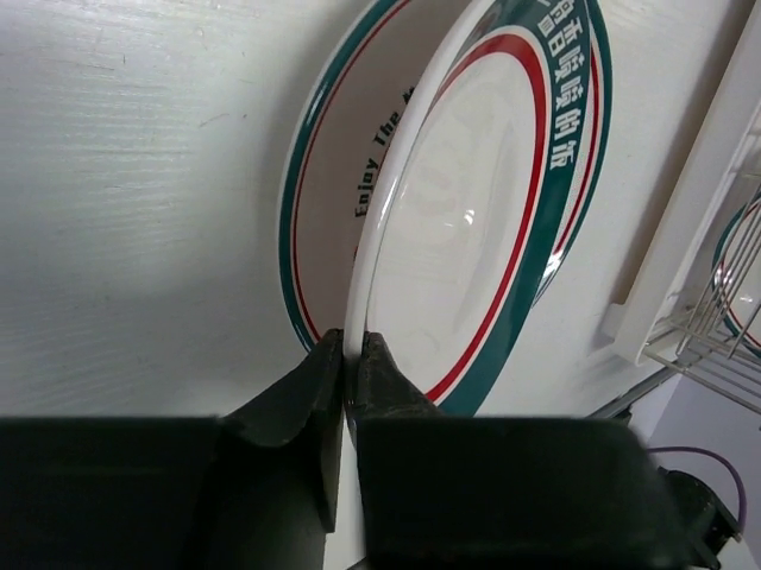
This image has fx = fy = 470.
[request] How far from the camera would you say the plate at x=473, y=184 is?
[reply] The camera is 8.3 inches from the plate at x=473, y=184.
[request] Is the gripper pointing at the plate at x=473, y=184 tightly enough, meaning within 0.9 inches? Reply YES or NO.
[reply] NO
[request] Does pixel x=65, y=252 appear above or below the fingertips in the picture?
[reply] In the picture, pixel x=65, y=252 is above the fingertips.
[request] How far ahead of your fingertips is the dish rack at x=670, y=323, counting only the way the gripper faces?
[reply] That'd be 7.4 inches.
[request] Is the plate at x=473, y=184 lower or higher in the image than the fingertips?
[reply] In the image, the plate at x=473, y=184 appears higher than the fingertips.
